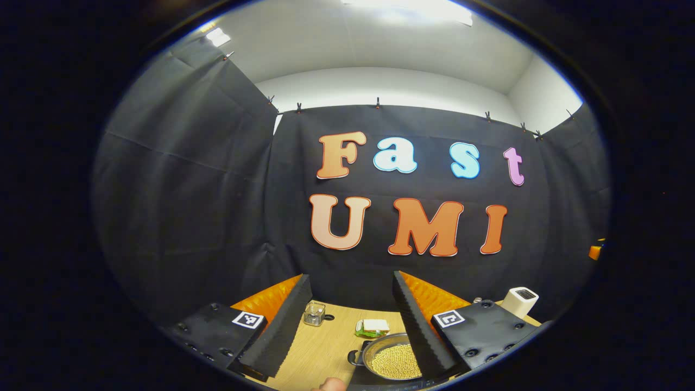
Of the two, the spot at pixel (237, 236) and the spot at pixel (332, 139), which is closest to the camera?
The nearer one is the spot at pixel (237, 236).
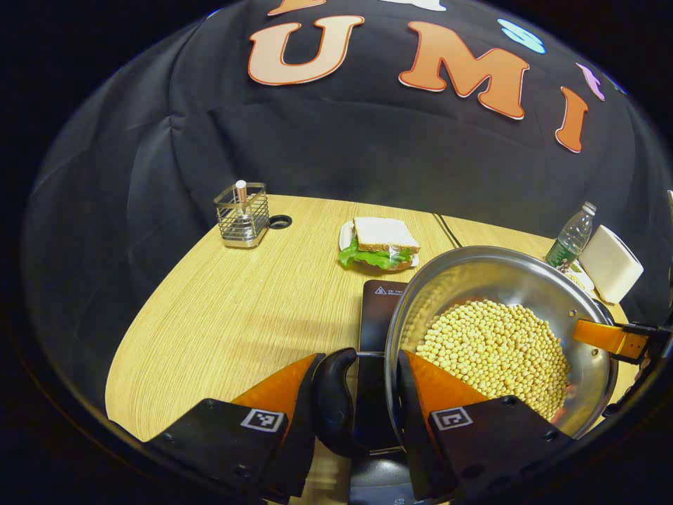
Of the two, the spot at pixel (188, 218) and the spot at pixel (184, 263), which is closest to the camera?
The nearer one is the spot at pixel (184, 263).
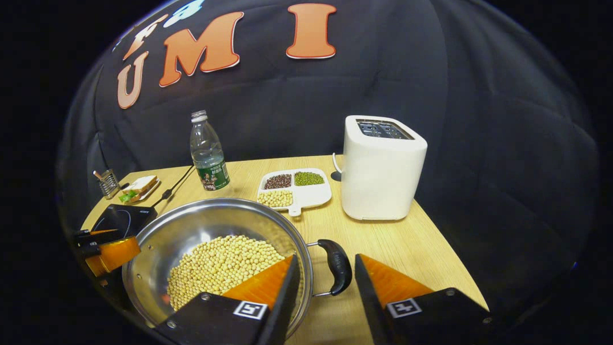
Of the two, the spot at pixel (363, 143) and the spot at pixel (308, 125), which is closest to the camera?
The nearer one is the spot at pixel (363, 143).
